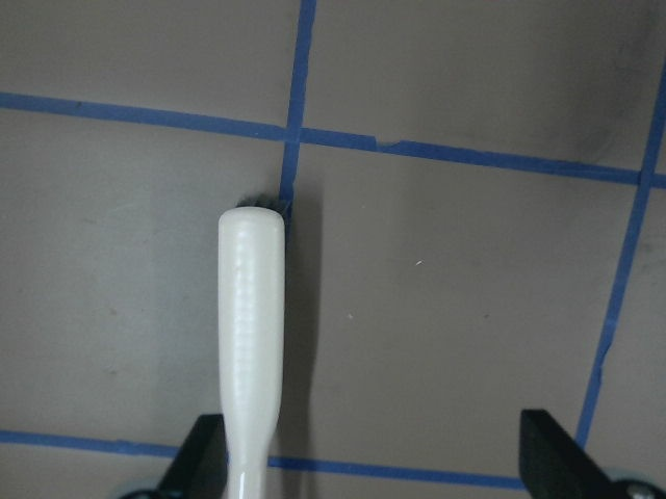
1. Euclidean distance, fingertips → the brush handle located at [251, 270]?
14.0 cm
